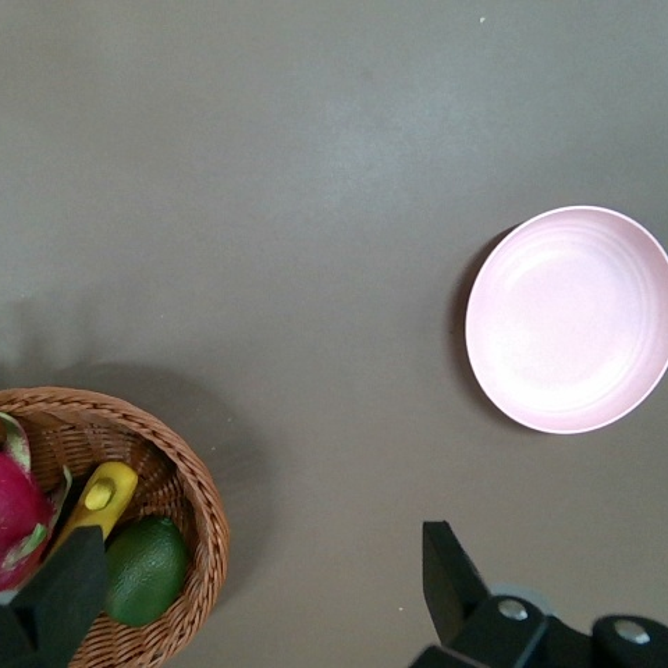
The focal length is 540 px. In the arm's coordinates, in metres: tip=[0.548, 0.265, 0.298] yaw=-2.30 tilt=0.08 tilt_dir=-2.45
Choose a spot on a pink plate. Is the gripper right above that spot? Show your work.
Pink plate: pixel (572, 312)
Going straight down, the gripper lands at: (257, 362)
Gap right in the picture ≈ 0.281 m
Gap up in the picture ≈ 0.039 m
Picture right, in the arm's axes = (cos(yaw), sin(yaw)) = (cos(-2.30), sin(-2.30)) = (-0.666, -0.746)
Picture up, in the arm's axes = (-sin(yaw), cos(yaw)) = (0.746, -0.666)
Move = gap right · picture right + gap up · picture up = 0.281 · (-0.666, -0.746) + 0.039 · (0.746, -0.666) = (-0.158, -0.236) m
Goal = tip + move = (0.548, 0.265) + (-0.158, -0.236) = (0.390, 0.029) m
Distance to move = √((-0.158)² + (-0.236)²) = 0.284 m
Lined up (within 0.02 m)? 0.284 ≥ 0.02, so no
